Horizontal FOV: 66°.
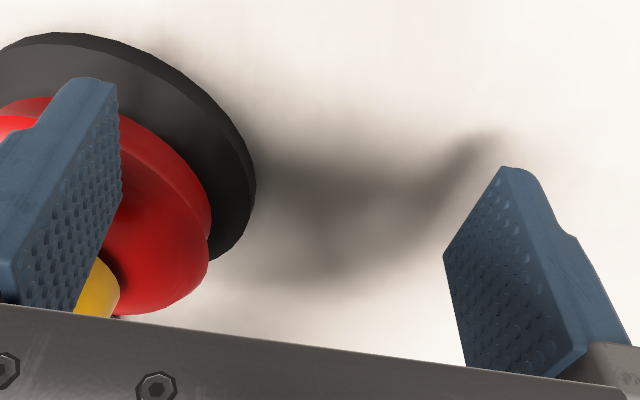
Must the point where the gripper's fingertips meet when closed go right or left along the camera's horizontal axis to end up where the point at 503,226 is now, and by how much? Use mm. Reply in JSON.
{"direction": "right", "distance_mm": 48}

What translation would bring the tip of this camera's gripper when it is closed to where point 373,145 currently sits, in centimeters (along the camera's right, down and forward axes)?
(2.2, -1.3, 3.1)

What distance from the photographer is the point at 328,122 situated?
0.158 metres

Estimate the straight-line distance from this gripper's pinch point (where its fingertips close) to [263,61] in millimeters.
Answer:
42

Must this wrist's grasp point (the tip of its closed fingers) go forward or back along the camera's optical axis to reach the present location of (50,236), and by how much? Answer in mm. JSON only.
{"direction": "back", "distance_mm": 45}

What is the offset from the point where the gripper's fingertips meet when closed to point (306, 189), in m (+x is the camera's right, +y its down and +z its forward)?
(-0.001, 0.001, 0.049)

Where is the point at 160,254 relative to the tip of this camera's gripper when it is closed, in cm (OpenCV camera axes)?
(-4.4, 2.1, 1.8)

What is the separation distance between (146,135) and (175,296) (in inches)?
2.22

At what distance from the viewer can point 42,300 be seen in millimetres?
90

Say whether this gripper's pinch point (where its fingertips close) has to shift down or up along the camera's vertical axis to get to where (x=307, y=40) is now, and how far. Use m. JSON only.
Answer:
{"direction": "up", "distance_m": 0.041}

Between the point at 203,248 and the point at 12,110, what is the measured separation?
6.8 centimetres

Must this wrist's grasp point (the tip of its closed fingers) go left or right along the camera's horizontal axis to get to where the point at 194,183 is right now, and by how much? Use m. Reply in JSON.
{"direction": "left", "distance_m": 0.036}

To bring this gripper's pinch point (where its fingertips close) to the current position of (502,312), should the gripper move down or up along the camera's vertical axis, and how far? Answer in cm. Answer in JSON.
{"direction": "down", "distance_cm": 3.1}

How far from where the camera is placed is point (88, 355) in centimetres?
6.0

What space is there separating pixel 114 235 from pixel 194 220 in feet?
0.075

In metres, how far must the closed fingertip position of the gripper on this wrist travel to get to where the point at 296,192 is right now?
0.051

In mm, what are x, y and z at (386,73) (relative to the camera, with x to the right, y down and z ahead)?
(19, -37, 144)

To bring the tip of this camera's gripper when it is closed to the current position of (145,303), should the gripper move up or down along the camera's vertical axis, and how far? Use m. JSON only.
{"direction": "down", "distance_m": 0.041}

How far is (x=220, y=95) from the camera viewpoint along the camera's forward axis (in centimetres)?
15.7

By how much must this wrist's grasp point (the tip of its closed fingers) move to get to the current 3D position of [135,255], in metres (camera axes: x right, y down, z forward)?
(-0.051, 0.021, 0.016)
